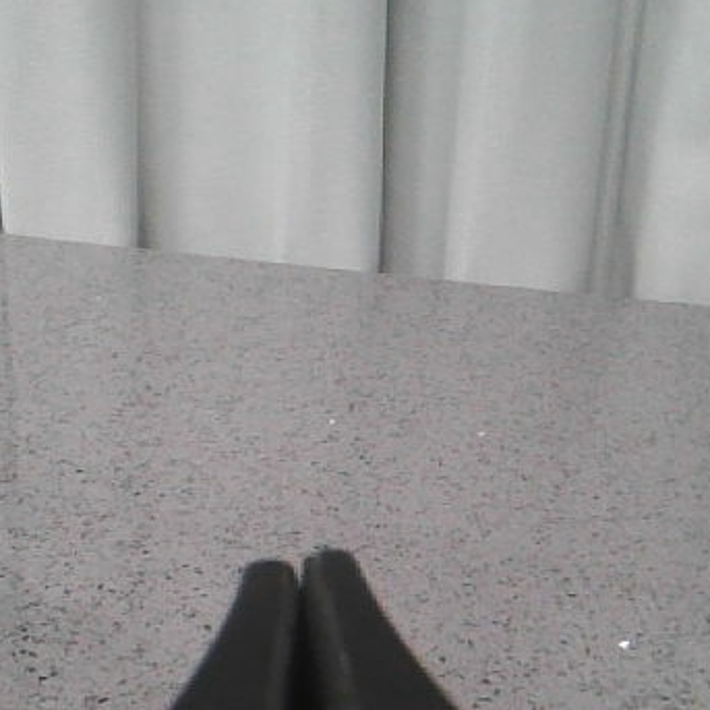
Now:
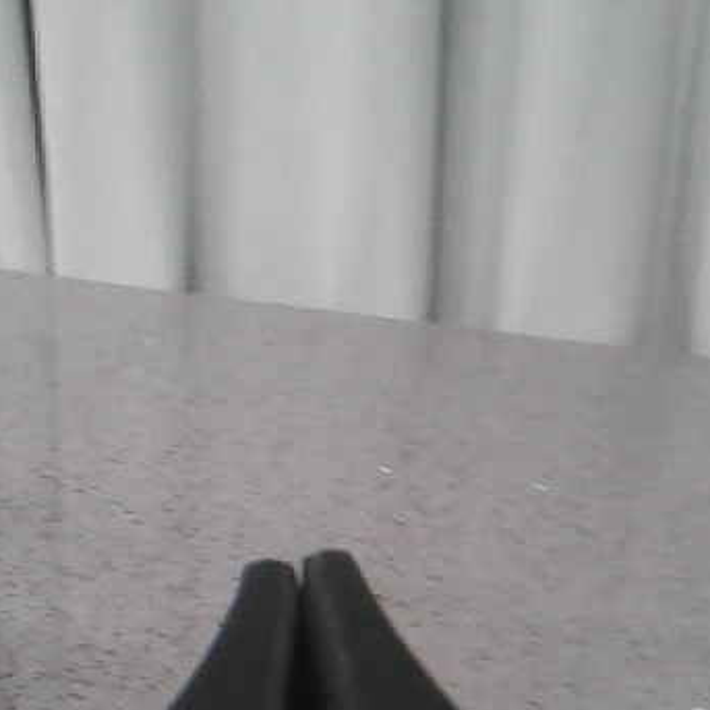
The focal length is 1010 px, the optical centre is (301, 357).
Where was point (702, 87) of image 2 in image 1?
[641, 33]
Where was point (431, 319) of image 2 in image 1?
[381, 269]
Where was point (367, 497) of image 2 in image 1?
[313, 450]
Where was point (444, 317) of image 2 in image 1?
[393, 266]
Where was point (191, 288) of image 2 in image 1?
[142, 244]
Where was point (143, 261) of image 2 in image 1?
[94, 218]
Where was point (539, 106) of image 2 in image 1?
[480, 55]
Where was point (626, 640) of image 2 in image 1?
[556, 580]
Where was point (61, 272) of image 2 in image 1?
[10, 230]
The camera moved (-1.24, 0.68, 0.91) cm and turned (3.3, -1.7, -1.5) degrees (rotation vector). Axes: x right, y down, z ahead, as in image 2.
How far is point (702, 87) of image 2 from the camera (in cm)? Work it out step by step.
Same point in image 1: (641, 33)
Lens distortion: small
Without the rotation = (641, 33) rotated by (-3.3, 1.7, 1.5) degrees = (676, 102)
Parallax in x = 676 - 702 = -26 px
Pixels from centre = 676 - 301 = 375 px
Depth = (focal length * move right - pixels from centre * move ahead) / parallax = (1010 * (-1.24) - 375 * 0.91) / (-26) = (-1252.4 - 341.25) / (-26) = -1593.65 / (-26) = 61.3 cm
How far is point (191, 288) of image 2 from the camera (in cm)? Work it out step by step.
Same point in image 1: (142, 244)
Lens distortion: small
Without the rotation = (142, 244) rotated by (-3.3, 1.7, 1.5) degrees = (175, 299)
Parallax in x = 175 - 191 = -16 px
Pixels from centre = 175 - 301 = -126 px
Depth = (focal length * move right - pixels from centre * move ahead) / parallax = (1010 * (-1.24) - (-126) * 0.91) / (-16) = (-1252.4 - (-114.66)) / (-16) = -1137.74 / (-16) = 71.1 cm
